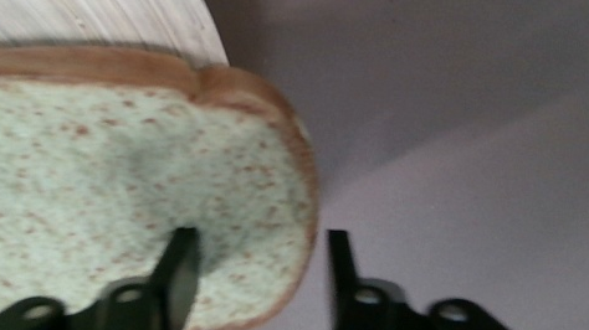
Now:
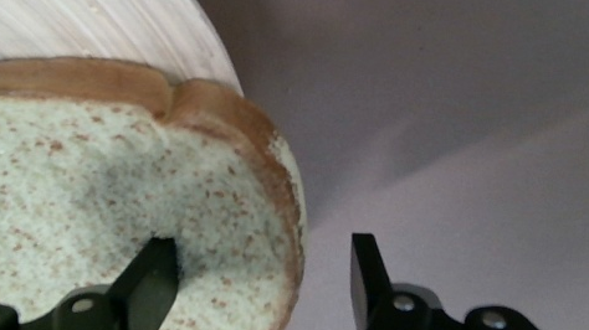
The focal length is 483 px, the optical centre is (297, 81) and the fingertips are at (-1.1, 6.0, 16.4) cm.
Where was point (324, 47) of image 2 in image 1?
[313, 31]
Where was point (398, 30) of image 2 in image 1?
[386, 16]
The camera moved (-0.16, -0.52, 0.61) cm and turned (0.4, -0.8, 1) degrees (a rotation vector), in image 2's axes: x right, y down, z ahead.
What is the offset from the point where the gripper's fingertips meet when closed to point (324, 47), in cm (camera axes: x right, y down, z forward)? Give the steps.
In image 1: (313, 31)
Lens distortion: small
Corrected for the turn = (313, 31) rotated by (-0.4, 0.8, -1) degrees = (319, 34)
Disparity in y = 34 - 47 = -13 px
Pixels from centre = 34 - 81 = -47 px
Depth = (focal length * move down - pixels from centre * move ahead) / disparity = (483 * (-0.52) - (-47) * 0.61) / (-13) = (-251.16 - (-28.67)) / (-13) = -222.49 / (-13) = 17.1 cm
Right of the camera = (x - centre x) * depth / focal length = (324 - 297) * 17.1 / 483 = 1.0 cm
Down from the camera = (y - centre y) * depth / focal length = (47 - 81) * 17.1 / 483 = -1.2 cm
From the fingertips = (right, down, depth) - fingertips = (1.0, -1.2, 17.1) - (-1.1, 6.0, 16.4) = (2.1, -7.2, 0.7) cm
Would closing now pinch that exact spot? no
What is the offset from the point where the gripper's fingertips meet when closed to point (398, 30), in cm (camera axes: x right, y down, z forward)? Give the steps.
In image 1: (386, 16)
Lens distortion: small, but the shift is too small to rely on once the turn is undone
Estimated depth ≈ 16.3 cm
Right of the camera = (x - centre x) * depth / focal length = (398 - 297) * 16.3 / 483 = 3.4 cm
Down from the camera = (y - centre y) * depth / focal length = (30 - 81) * 16.3 / 483 = -1.7 cm
From the fingertips = (right, down, depth) - fingertips = (3.4, -1.7, 16.3) - (-1.1, 6.0, 16.4) = (4.5, -7.7, -0.1) cm
Would closing now pinch that exact spot? no
